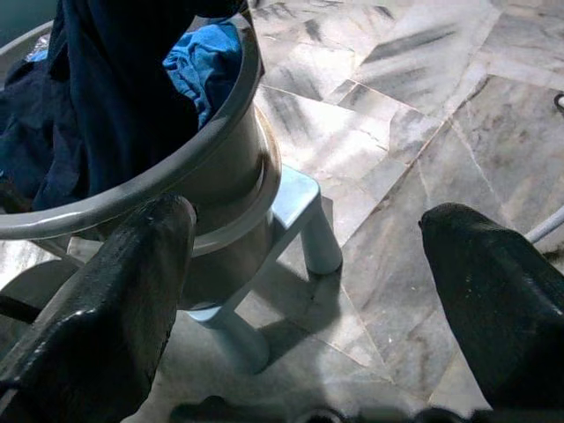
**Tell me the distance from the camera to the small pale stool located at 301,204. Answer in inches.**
about 23.2 inches

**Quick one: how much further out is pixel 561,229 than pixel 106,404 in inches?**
about 27.8 inches

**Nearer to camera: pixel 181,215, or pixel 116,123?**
pixel 181,215

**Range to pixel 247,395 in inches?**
about 27.7 inches

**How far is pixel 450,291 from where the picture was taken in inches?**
about 3.5 inches

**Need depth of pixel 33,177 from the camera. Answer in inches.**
about 11.6 inches

